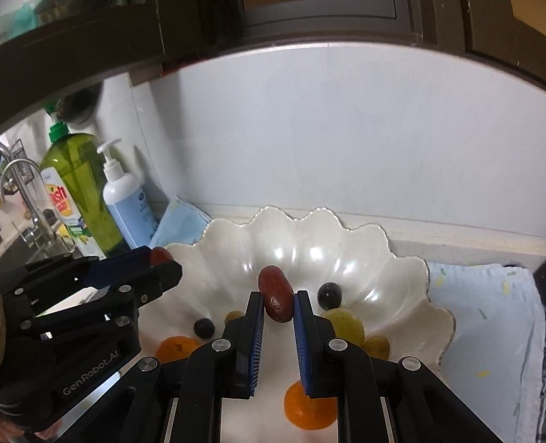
the spot at [233, 287] vs the spot at [333, 101] depth delta ... 6.3 centimetres
the spot at [194, 255] vs the spot at [423, 176] depth delta ... 4.5 centimetres
the spot at [132, 63] vs the spot at [236, 438] depth delta ... 4.2 centimetres
the spot at [214, 91] camera range ... 23.4 centimetres
the spot at [423, 176] to the spot at [333, 101] dist ... 12.1 centimetres
